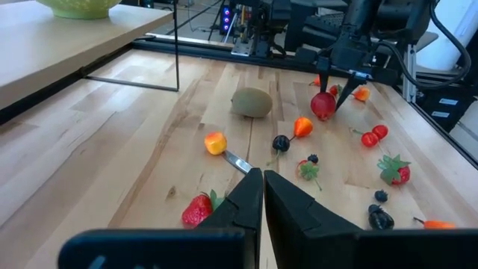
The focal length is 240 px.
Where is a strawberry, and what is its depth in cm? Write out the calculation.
Position in the image: (198, 211)
Edges: (182, 222), (210, 199)
Span in pixels = √((210 − 182)² + (222 − 199)²) = 36 px
Actual span ≈ 3.6 cm
Depth = focal length × actual span ÷ span in pixels = 240 × 3.6 ÷ 36 = 24.0 cm
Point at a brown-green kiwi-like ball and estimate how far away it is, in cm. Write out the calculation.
Position in the image: (251, 100)
Edges: (232, 98), (271, 106)
Span in pixels = √((271 − 232)² + (106 − 98)²) = 40 px
Actual span ≈ 7.1 cm
Depth = focal length × actual span ÷ span in pixels = 240 × 7.1 ÷ 40 = 42.6 cm
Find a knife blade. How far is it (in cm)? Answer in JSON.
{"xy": [240, 164], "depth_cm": 32.9}
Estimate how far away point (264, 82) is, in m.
0.579
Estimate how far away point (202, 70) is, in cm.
59.9
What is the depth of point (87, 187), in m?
0.271
